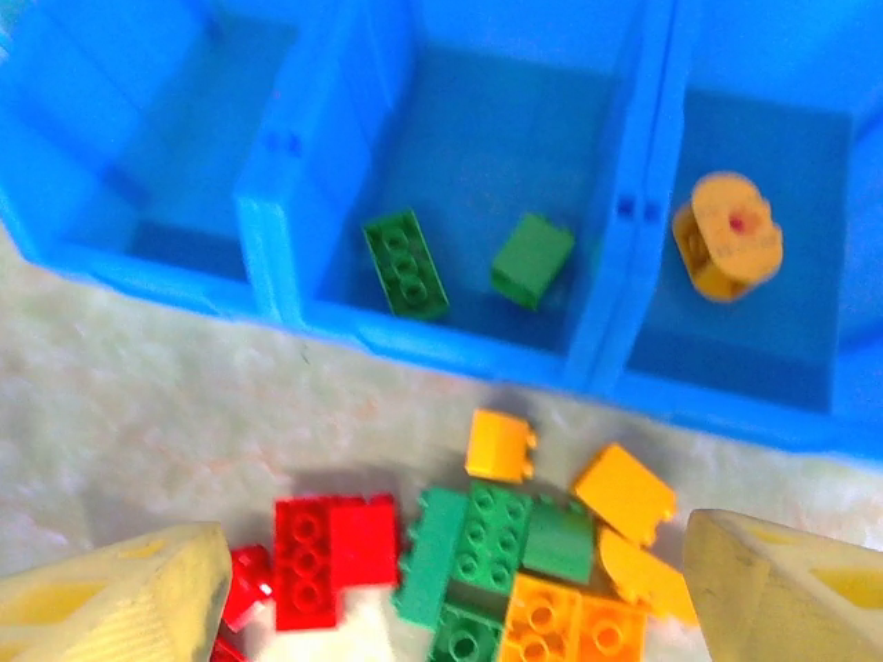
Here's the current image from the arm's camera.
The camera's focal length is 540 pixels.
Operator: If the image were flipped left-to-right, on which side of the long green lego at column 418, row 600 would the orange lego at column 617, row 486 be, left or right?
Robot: left
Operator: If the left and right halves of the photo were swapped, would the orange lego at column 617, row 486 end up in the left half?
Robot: yes
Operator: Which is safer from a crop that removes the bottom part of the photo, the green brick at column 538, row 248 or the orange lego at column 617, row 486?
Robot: the green brick
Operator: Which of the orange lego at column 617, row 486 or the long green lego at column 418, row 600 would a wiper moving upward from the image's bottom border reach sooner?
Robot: the long green lego
